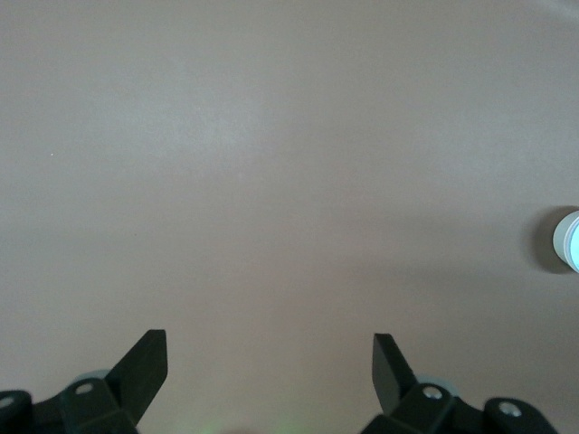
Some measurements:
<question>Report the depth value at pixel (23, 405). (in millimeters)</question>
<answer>97 mm</answer>
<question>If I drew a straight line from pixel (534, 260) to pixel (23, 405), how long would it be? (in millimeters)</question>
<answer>719 mm</answer>
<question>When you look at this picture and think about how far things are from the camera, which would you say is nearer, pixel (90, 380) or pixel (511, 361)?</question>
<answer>pixel (90, 380)</answer>
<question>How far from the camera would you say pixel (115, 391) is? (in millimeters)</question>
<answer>114 mm</answer>
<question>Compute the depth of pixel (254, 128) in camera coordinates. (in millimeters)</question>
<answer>608 mm</answer>
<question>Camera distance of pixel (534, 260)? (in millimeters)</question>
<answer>613 mm</answer>
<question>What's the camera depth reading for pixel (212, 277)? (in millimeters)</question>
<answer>650 mm</answer>
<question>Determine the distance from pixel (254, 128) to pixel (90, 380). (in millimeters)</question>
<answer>542 mm</answer>
